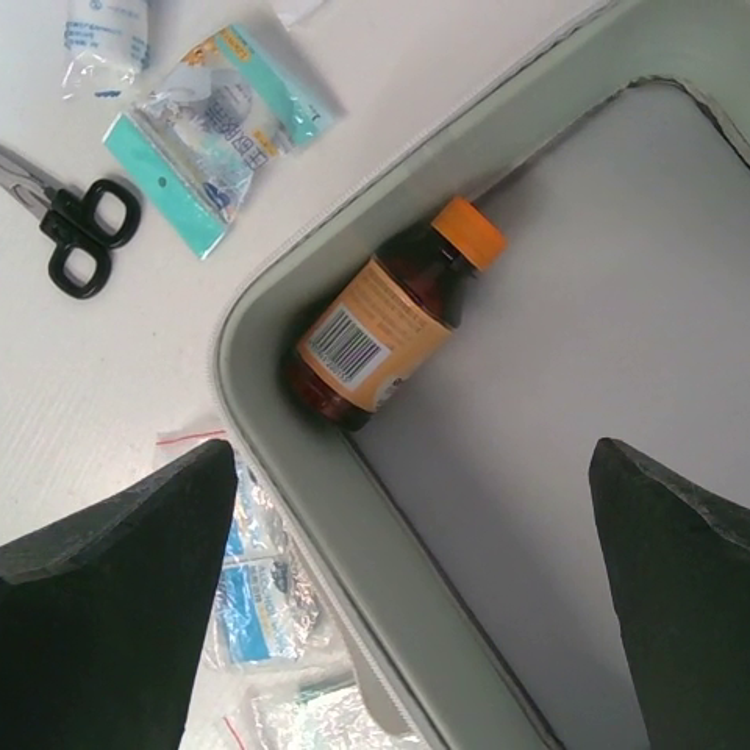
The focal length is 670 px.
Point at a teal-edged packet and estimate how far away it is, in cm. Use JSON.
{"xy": [232, 110], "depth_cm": 30.2}
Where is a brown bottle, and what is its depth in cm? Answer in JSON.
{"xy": [388, 321], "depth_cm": 25.5}
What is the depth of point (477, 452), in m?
0.294
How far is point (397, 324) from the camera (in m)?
0.255
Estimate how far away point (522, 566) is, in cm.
29.1
